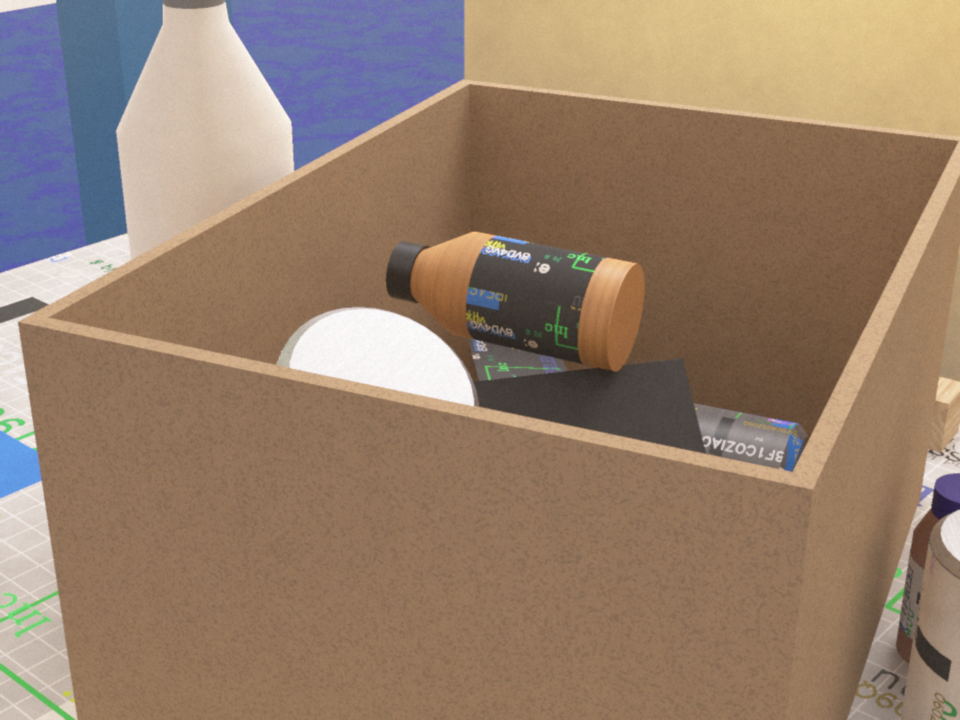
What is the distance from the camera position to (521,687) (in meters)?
0.504

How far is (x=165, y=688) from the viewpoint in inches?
23.02

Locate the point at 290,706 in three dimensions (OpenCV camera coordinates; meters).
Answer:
(-0.074, 0.136, 0.558)

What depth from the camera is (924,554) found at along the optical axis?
0.677m

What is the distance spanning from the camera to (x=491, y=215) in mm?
886

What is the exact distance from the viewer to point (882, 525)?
25.78 inches

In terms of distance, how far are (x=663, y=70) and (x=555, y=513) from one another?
97.3cm

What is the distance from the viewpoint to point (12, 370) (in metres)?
1.003

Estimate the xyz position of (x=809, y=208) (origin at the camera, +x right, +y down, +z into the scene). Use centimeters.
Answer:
(18.5, -8.5, 80.0)

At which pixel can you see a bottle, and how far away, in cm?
(525, 296), 67.9 cm

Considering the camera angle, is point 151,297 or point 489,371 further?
point 489,371

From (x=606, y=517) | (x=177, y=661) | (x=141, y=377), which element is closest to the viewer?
(x=606, y=517)

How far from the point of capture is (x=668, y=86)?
137.3 cm

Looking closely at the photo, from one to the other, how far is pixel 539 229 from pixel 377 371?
0.325m

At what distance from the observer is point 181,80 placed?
0.691 m

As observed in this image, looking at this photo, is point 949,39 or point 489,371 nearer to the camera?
point 489,371

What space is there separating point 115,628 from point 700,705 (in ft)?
0.812

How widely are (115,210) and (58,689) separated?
194.0 centimetres
